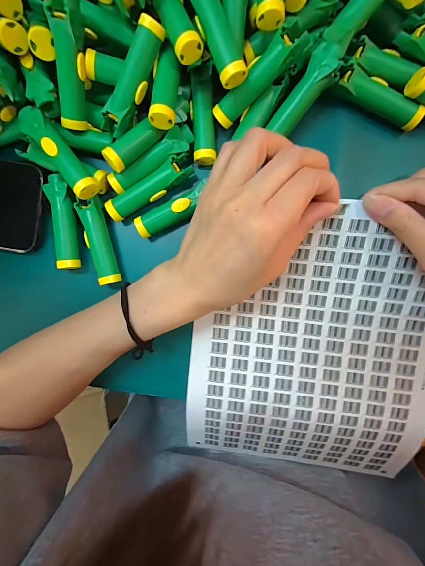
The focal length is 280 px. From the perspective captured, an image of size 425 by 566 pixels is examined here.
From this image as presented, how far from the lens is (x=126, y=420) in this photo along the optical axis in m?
0.33

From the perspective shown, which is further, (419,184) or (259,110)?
(259,110)

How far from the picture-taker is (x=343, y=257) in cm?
22.1

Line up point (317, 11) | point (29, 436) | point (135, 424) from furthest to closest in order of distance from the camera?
point (135, 424)
point (29, 436)
point (317, 11)

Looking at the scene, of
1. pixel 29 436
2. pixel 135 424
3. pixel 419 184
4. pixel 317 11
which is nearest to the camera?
pixel 419 184

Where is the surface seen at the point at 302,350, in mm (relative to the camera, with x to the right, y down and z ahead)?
(79, 59, 243)

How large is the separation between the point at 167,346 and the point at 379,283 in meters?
0.18

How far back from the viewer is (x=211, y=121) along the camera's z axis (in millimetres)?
231

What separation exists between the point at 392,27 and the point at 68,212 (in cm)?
30.3

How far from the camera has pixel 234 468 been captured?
252 millimetres

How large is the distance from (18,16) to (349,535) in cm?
45.3

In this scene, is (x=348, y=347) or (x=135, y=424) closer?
(x=348, y=347)

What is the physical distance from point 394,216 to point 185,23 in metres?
0.20

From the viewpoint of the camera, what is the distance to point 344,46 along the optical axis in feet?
0.68

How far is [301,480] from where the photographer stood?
0.892ft

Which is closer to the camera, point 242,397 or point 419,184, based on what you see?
point 419,184

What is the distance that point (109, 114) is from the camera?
8.36 inches

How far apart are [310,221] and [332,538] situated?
8.92 inches

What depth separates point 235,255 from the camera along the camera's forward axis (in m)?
0.17

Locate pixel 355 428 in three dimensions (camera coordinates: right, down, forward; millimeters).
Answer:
(126, 128, 245)

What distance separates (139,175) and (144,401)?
0.29 meters

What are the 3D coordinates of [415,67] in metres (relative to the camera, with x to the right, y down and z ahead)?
(0.156, -0.166, 0.214)

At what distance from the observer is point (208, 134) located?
231 mm
